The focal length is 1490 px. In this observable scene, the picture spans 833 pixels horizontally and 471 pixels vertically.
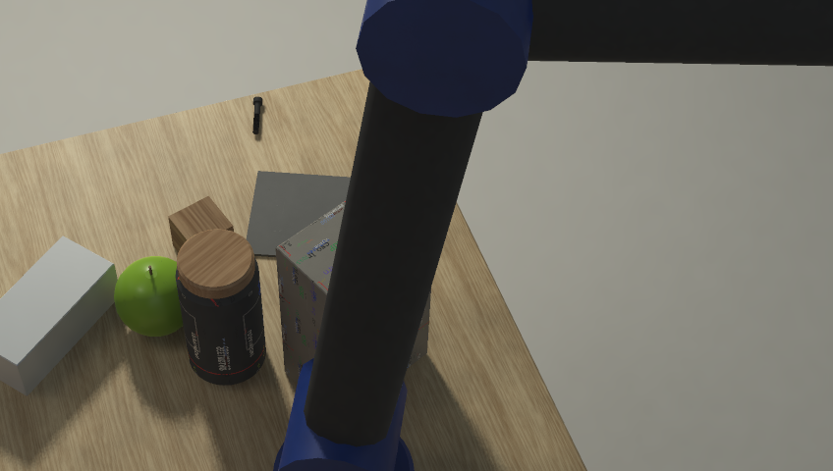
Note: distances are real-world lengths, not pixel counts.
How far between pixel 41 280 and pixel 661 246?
1102 mm

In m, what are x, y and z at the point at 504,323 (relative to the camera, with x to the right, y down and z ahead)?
(0.077, 0.077, 1.305)

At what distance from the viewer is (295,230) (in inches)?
53.49

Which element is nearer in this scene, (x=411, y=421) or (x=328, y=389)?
(x=328, y=389)

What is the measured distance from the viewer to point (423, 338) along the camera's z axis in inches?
49.51

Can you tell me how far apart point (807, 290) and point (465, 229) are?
34.97 inches

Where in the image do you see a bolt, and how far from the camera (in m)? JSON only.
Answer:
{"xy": [256, 115], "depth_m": 1.440}

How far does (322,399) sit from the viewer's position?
1044 mm

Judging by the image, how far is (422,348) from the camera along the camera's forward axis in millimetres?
1270

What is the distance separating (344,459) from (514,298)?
1.025m

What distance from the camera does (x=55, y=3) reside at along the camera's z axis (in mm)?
2411

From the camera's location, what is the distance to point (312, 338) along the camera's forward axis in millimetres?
1173

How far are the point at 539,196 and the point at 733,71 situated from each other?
16.48 inches

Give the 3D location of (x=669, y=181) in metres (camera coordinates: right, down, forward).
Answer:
(0.377, -0.081, 2.213)

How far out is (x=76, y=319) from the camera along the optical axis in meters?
1.259

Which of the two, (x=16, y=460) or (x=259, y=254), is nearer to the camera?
(x=16, y=460)

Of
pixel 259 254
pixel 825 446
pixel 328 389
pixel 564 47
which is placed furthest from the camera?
pixel 825 446

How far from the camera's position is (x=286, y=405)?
4.088 feet
